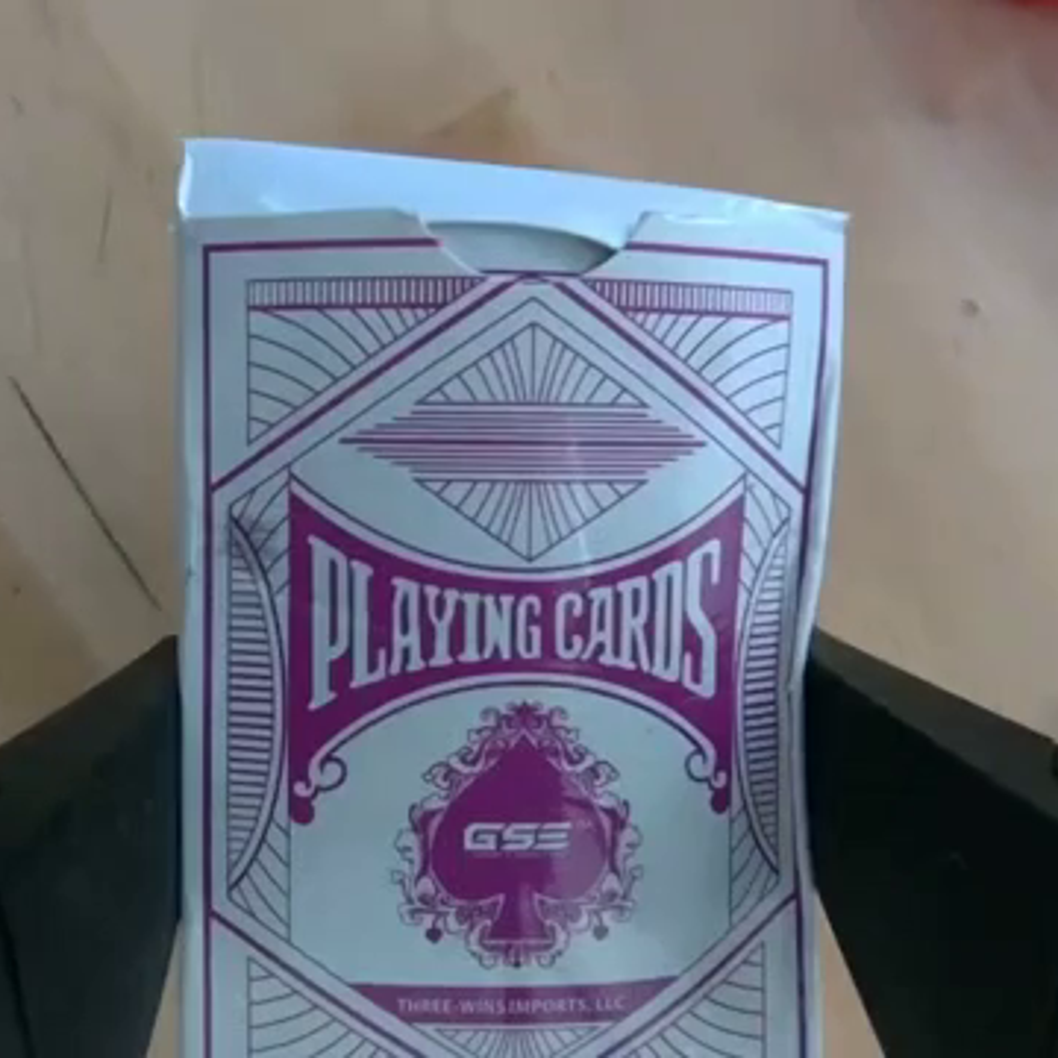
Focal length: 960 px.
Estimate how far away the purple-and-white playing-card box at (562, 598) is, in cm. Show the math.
Real size ≈ 5.8 cm
Endpoints: (189, 598), (815, 598)
Size in the image = 815 - 189 = 626 px
Distance = focal length · real size / size in the image = 960 · 5.8 / 626 = 8.9 cm
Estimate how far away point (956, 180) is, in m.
0.138
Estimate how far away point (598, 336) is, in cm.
8.4
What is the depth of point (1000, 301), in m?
0.140
